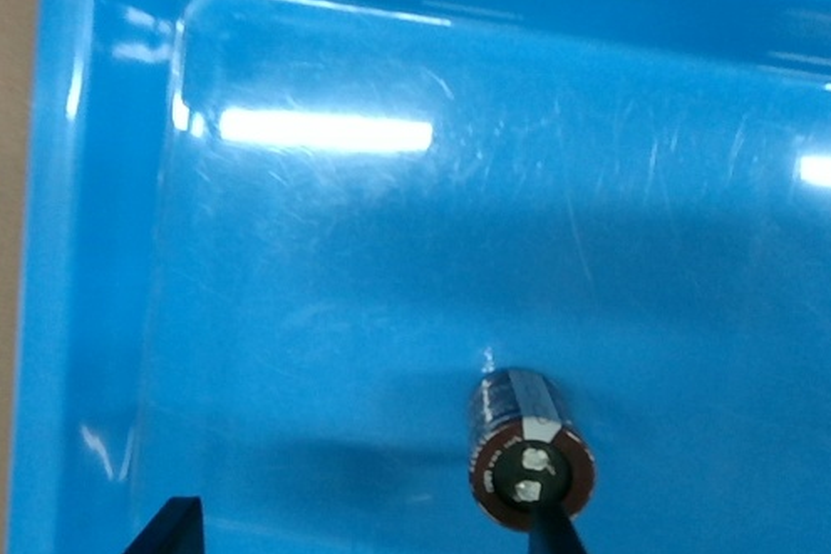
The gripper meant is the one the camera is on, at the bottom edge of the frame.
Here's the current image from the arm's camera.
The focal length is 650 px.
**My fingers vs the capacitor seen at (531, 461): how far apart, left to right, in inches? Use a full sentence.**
The lateral offset of the capacitor seen at (531, 461) from the gripper fingertips is 1.6 inches right.

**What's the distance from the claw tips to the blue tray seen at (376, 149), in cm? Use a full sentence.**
The straight-line distance between the gripper tips and the blue tray seen at (376, 149) is 10.8 centimeters.

